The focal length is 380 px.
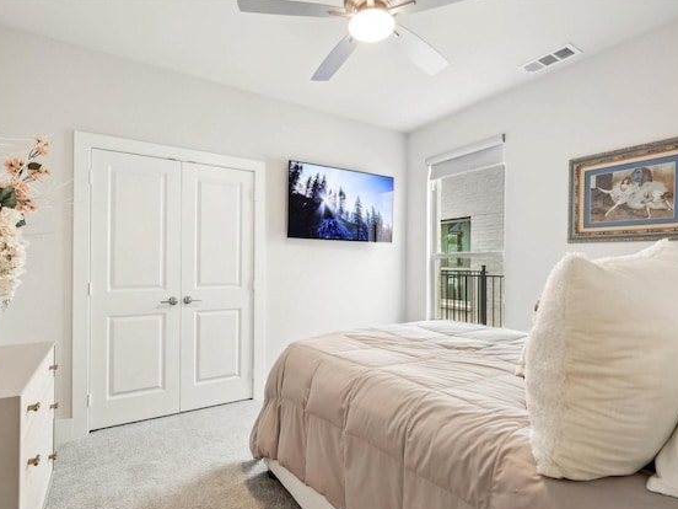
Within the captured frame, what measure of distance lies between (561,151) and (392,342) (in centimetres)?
224

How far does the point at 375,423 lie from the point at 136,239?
2.41 m

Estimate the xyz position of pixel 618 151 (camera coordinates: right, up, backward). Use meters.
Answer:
(1.99, 0.73, -2.81)

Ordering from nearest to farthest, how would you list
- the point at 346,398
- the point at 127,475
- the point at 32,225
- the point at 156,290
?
the point at 346,398 → the point at 127,475 → the point at 32,225 → the point at 156,290

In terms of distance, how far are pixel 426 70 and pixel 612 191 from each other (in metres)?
1.65

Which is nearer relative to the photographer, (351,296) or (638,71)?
(638,71)

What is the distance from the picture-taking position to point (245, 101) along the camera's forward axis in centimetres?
343

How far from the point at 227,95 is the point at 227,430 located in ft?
9.19

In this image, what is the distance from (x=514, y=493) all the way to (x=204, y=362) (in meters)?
2.80

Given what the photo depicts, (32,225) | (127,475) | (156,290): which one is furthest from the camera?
(156,290)

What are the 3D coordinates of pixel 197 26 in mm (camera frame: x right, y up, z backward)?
(-952, 1522, -2486)

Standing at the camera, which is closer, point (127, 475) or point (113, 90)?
point (127, 475)

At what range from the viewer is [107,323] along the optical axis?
2768 millimetres

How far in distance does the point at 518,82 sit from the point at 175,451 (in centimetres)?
394

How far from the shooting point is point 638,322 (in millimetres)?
849

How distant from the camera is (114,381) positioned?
278cm

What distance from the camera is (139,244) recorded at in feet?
9.50

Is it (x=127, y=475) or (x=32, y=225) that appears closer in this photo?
(x=127, y=475)

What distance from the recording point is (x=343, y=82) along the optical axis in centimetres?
332

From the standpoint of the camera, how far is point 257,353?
3.46 metres

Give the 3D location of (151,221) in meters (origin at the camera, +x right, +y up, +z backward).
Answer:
(-1.50, 0.26, -2.95)

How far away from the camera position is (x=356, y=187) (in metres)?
4.09

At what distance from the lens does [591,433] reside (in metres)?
0.84
